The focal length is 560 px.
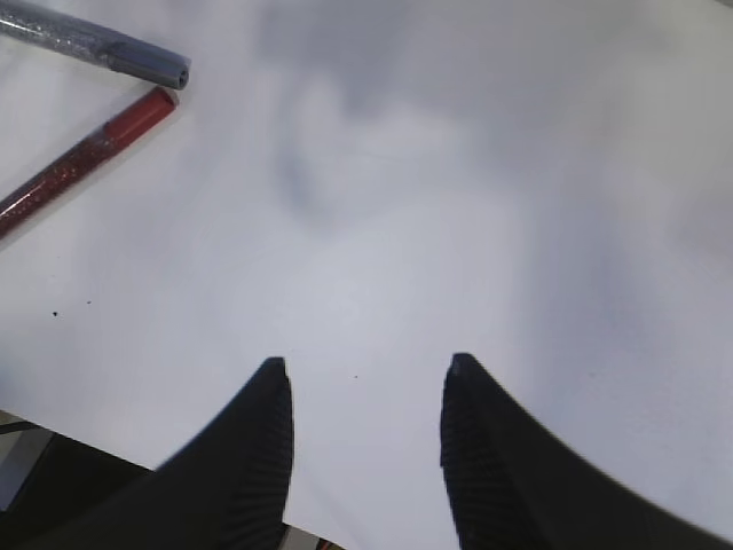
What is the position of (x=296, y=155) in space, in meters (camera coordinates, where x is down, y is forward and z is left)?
(-0.048, 0.274, 0.036)

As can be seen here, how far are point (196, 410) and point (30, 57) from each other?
0.196 metres

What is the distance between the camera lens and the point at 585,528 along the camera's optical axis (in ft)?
0.204

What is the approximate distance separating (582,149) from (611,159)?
14mm

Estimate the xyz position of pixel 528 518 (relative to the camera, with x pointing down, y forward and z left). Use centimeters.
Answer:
(3.1, 6.6, -1.9)

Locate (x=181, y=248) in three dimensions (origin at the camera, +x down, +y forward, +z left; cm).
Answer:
(-0.3, 28.8, 9.6)

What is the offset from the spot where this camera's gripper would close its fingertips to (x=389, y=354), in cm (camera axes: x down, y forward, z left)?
(2.8, 17.6, -1.2)

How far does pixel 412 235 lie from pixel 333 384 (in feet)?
0.302

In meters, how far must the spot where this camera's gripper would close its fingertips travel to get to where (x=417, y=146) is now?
0.170

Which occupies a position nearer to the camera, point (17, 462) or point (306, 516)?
point (306, 516)

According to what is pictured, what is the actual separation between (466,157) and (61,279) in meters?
0.217

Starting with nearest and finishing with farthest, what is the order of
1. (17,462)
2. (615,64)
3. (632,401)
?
(615,64)
(632,401)
(17,462)

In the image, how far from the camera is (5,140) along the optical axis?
0.280m

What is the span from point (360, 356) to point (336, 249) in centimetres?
6.0

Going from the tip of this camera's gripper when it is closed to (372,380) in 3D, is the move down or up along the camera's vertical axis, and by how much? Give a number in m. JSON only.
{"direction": "down", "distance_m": 0.043}

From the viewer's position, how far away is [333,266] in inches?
11.30

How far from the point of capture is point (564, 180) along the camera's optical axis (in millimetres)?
271

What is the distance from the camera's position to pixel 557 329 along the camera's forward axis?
28.9cm

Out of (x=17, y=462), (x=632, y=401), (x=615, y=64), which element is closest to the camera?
(x=615, y=64)

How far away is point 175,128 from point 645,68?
22.1cm

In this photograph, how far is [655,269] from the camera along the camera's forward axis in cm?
27.9

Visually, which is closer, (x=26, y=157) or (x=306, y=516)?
(x=26, y=157)

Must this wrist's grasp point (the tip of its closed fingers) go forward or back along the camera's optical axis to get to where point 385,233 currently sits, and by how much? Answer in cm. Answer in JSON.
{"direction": "forward", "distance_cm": 16.1}

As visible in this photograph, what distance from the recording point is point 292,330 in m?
0.296

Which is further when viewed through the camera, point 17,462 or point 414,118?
point 17,462

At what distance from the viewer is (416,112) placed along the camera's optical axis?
26.7 centimetres

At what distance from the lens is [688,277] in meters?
0.279
